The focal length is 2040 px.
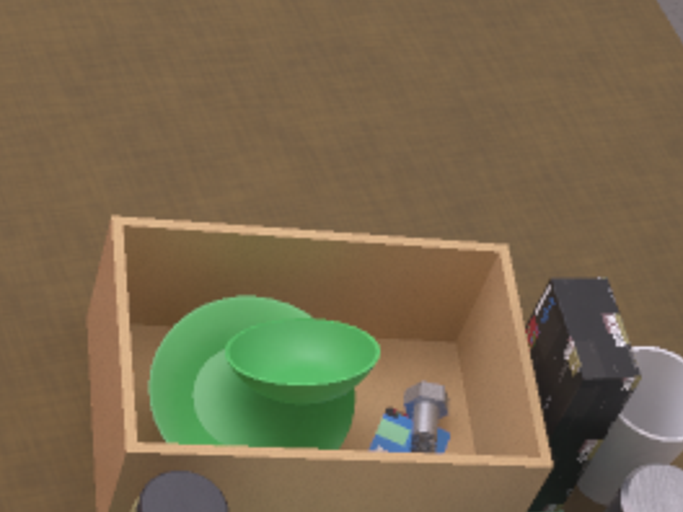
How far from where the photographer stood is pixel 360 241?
150.7cm

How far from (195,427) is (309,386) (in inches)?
4.21

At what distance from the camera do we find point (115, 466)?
4.535 ft

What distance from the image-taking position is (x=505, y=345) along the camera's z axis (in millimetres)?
1509

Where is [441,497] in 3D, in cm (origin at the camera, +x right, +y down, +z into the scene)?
(7.0, 17.1, 143.5)

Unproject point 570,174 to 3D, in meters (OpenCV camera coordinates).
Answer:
(0.200, -0.071, 1.779)

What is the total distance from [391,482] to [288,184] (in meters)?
0.361

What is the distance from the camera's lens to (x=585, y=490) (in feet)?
5.115

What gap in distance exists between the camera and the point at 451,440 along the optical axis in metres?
1.561

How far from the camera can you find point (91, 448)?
148.2cm

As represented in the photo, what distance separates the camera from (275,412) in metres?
1.484

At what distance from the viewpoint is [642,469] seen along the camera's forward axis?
145.1 centimetres

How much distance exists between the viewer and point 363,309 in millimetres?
1574

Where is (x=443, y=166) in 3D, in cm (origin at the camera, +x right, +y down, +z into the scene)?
(8.8, -7.6, 174.6)
